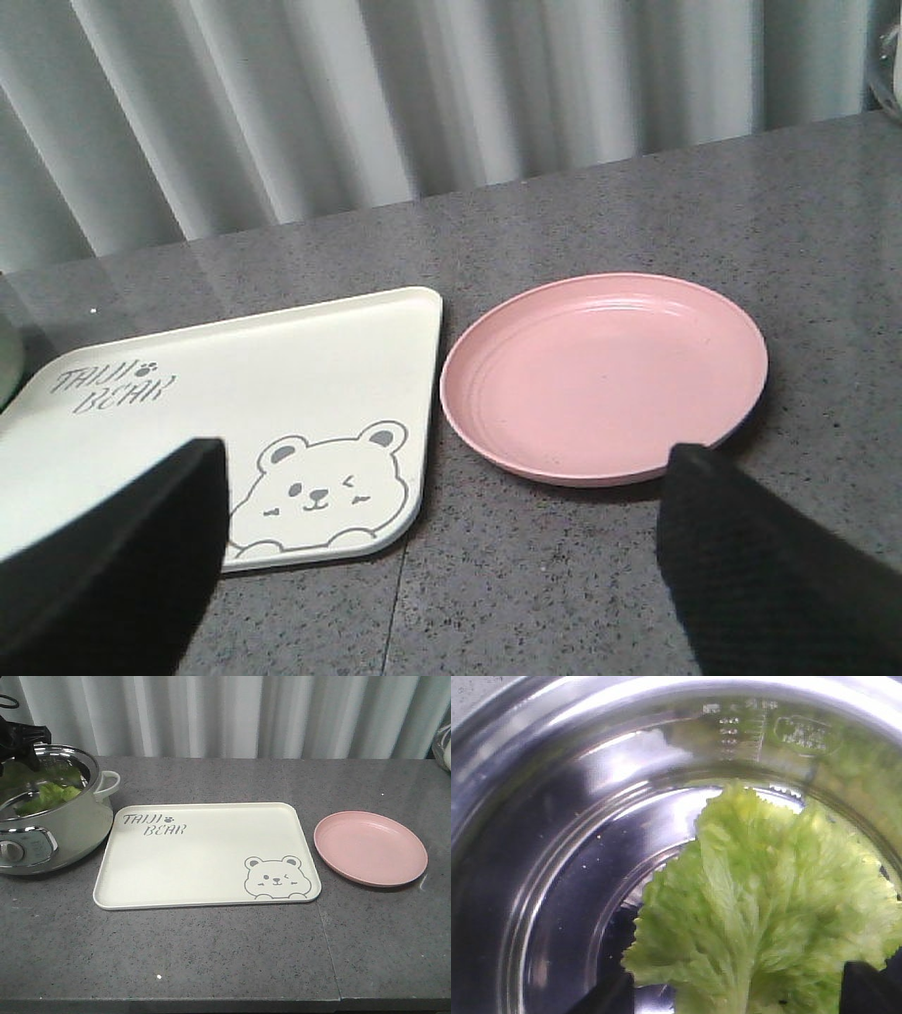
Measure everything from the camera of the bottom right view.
Lateral offset, tool tip to the pot @ (531, 809)? Roughly is fine.
=> Left 7 centimetres.
Is the lettuce leaf @ (766, 908) left or right of the robot hand?
=> Right.
What's the approach-axis offset to the pot @ (531, 809) from the fingertips? Roughly is fine.
=> About 7 centimetres.
